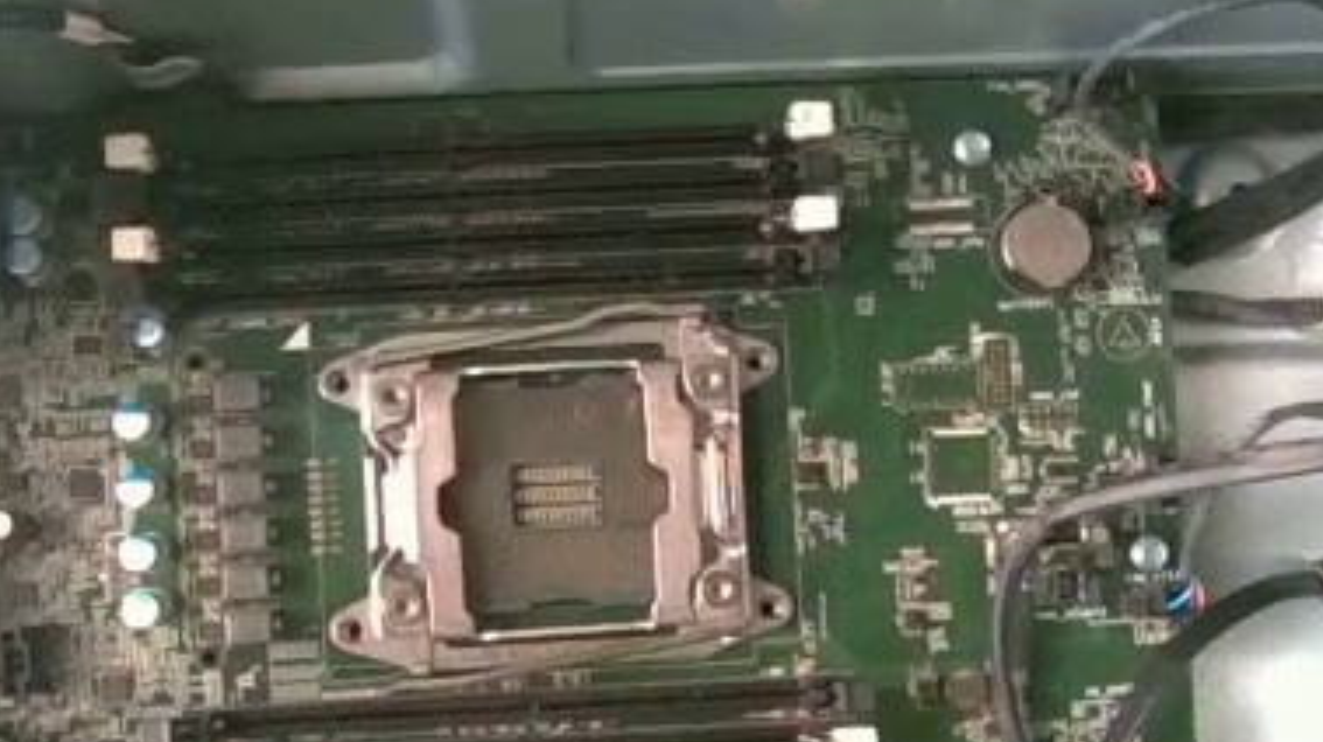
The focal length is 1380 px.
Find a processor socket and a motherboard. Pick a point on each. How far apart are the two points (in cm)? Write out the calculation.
Processor socket: at (551, 470), depth: about 30.9 cm
Motherboard: at (449, 516), depth: about 30.7 cm
Offset across the image: about 2.5 cm
Depth offset = 30.9 - 30.7 = 0.2 cm
Straight-line distance = sqrt(offset across the image^2 + depth offset^2) = sqrt(2.5^2 + 0.2^2) = 2.5 cm
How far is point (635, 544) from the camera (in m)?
0.308
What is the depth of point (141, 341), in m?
0.305
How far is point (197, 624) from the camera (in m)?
0.309
